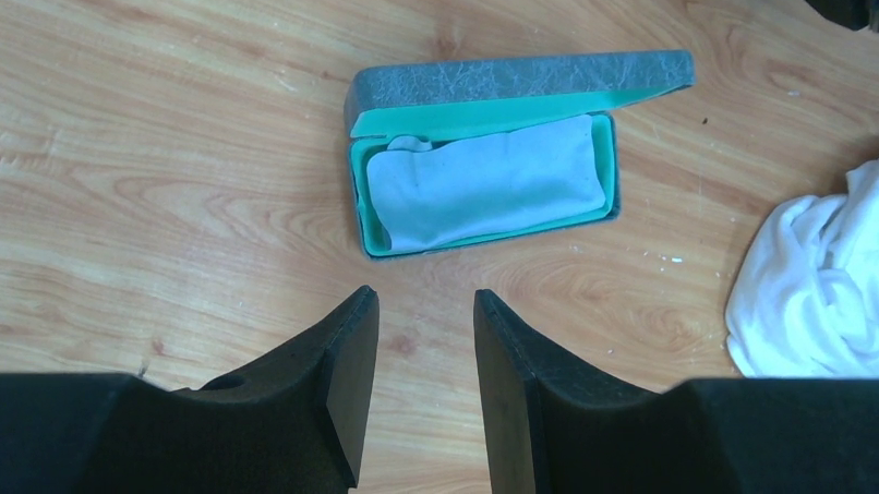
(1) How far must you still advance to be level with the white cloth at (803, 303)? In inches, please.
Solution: 3 in.
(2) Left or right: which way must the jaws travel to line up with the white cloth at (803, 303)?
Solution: From what I can see, right.
